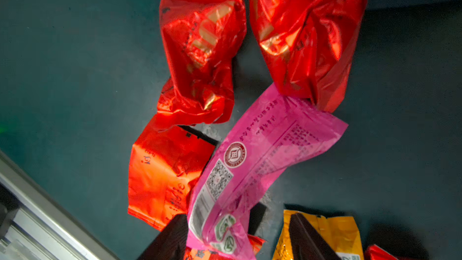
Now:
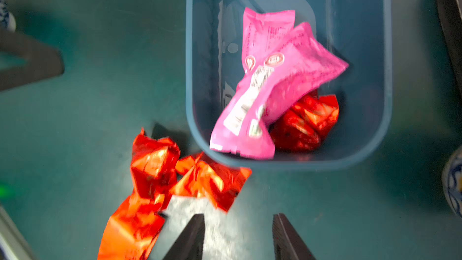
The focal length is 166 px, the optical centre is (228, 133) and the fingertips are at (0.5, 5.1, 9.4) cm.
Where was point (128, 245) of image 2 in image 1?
[168, 181]
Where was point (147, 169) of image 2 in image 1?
[191, 44]
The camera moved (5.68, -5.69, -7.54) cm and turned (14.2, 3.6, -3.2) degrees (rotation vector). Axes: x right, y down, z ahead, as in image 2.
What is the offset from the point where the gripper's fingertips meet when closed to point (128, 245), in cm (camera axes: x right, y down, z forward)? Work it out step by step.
Match in image 1: (168, 181)
Lens distortion: small, but non-square pixels can throw off triangulation
Depth by eye ≈ 18.7 cm
Right of the camera ≈ -11.4 cm
Down from the camera ≈ 11.8 cm
Offset = (right, down, depth) - fingertips = (-11.4, 11.8, 18.7) - (0.5, 5.1, 9.4) = (-11.9, 6.7, 9.3) cm
Is that point where the fingertips would close? no
